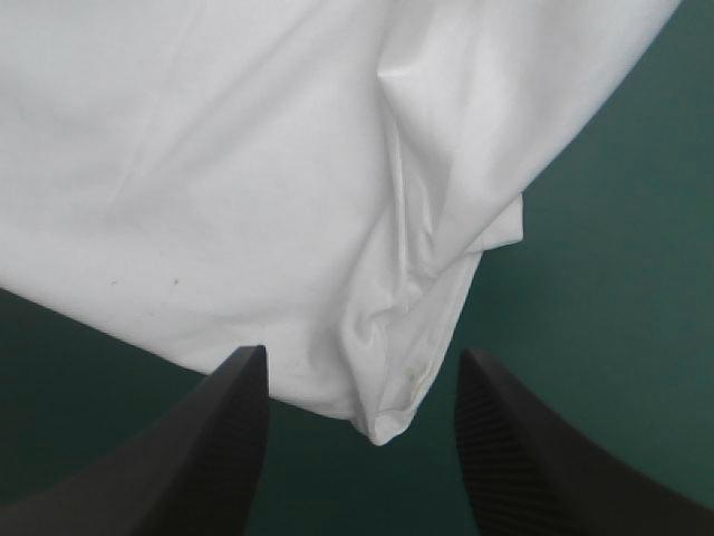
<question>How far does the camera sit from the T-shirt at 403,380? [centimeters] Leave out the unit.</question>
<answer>22.5</answer>
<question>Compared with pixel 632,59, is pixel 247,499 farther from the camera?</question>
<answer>Nope.</answer>
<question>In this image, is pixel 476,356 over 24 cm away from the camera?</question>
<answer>Nope.</answer>
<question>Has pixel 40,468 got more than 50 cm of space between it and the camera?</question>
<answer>Nope.</answer>
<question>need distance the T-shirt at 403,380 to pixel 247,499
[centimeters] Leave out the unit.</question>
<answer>12.5</answer>
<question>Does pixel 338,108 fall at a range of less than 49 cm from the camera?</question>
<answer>Yep.</answer>
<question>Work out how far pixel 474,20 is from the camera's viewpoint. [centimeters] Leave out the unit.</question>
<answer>21.3</answer>
